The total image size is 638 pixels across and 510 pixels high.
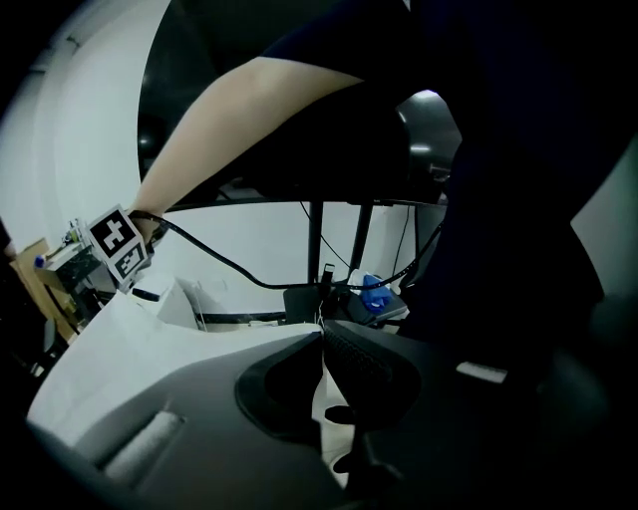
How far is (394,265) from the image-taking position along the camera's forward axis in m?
1.10

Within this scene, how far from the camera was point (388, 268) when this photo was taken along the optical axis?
1101 millimetres

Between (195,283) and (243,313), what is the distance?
0.41 meters

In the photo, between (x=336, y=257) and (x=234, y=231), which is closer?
(x=234, y=231)

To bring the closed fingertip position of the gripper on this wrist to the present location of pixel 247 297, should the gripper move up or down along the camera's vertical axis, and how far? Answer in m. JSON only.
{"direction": "down", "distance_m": 0.275}

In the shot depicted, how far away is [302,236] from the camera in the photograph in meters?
0.85

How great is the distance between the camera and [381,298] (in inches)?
21.41

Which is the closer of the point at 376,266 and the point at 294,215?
the point at 294,215

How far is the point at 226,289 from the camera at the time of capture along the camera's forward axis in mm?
904

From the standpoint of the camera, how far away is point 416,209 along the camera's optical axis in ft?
2.37

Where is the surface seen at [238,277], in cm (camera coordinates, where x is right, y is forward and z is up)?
(-51.9, 88.5, -17.1)

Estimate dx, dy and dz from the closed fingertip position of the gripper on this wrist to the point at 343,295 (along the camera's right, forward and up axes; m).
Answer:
(0.087, 0.477, -0.127)

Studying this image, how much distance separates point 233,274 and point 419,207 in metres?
1.16

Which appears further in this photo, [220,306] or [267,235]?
[220,306]

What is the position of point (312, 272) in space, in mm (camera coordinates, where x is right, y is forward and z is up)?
(-31, 620, -90)

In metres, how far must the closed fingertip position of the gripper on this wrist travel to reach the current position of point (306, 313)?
0.44

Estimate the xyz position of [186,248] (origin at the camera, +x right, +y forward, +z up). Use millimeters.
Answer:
(-776, 708, 13)

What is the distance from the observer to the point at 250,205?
0.71m

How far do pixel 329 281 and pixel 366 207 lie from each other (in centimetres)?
30.9

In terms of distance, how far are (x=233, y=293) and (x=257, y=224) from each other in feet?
1.76

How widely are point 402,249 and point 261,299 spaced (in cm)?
109.4

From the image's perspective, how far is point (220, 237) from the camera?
737mm

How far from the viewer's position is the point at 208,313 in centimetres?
95.8

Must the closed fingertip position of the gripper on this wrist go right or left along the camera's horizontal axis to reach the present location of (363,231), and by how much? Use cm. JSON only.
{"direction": "right", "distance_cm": 16.7}

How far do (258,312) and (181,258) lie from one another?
25.74 inches
